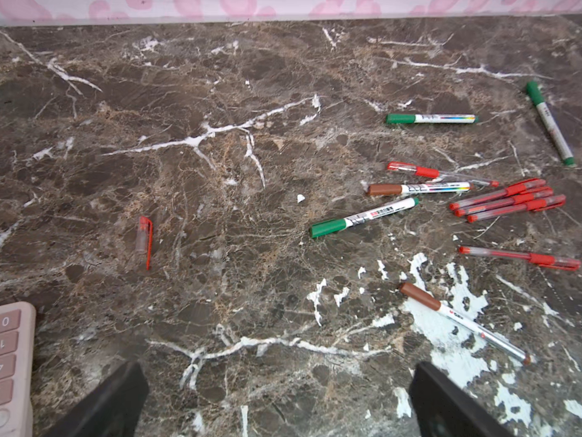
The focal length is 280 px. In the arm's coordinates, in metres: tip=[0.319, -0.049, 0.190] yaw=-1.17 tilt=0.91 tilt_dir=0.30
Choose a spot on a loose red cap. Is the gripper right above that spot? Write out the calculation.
Loose red cap: at (144, 242)
Spot straight below the gripper: (246, 366)
Error right in the image ≈ -0.106 m
Error up in the image ≈ 0.106 m
Image right, in the arm's axes = (cos(yaw), sin(yaw)) = (cos(-1.17), sin(-1.17)) = (0.390, -0.921)
Image up, in the arm's axes = (-sin(yaw), cos(yaw)) = (0.921, 0.390)
Move = error right × image right + error up × image up = -0.106 × (0.390, -0.921) + 0.106 × (0.921, 0.390) = (0.056, 0.139) m
New position = tip + move = (0.319, -0.049) + (0.056, 0.139) = (0.375, 0.090) m
Length of the move = √(0.056² + 0.139²) = 0.150 m
Lined up (within 0.02 m)? 0.150 ≥ 0.02, so no
